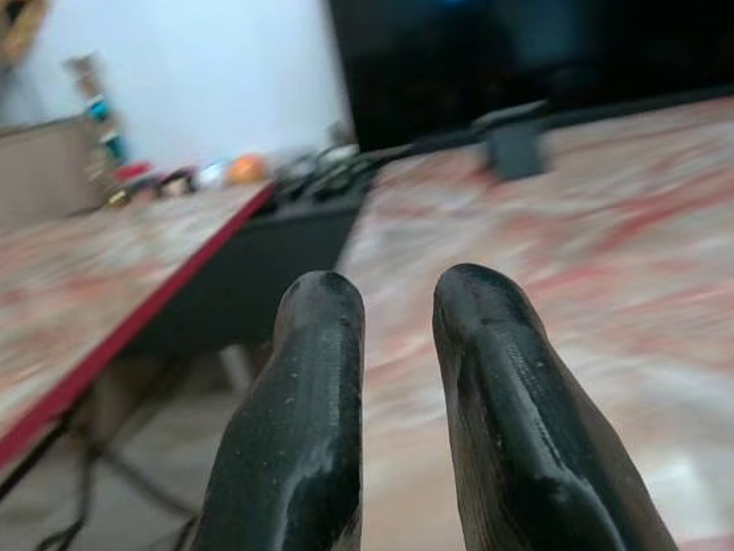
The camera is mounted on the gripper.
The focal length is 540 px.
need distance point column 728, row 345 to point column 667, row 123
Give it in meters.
0.64 m

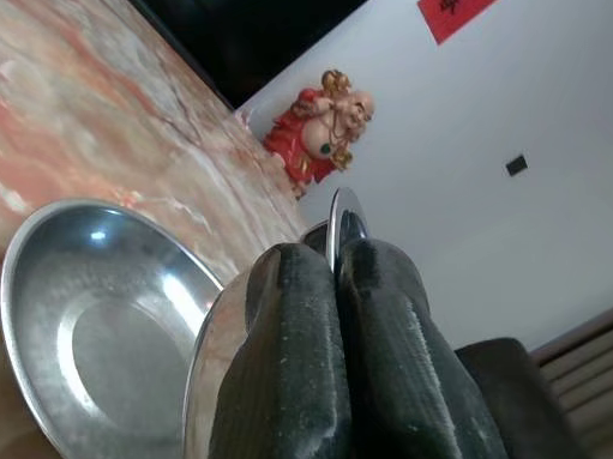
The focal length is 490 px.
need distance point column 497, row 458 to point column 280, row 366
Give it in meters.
0.03 m

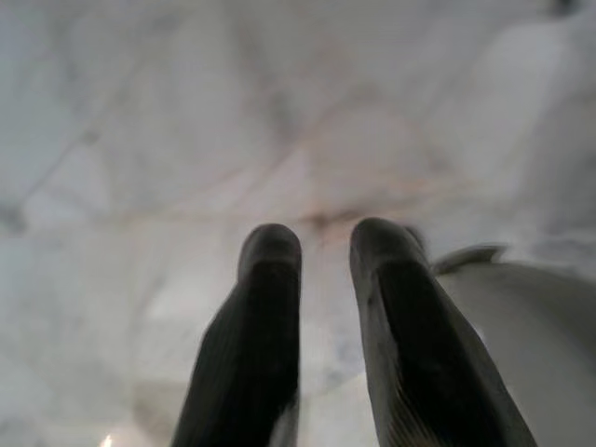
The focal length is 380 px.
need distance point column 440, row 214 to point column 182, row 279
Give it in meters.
0.49 m

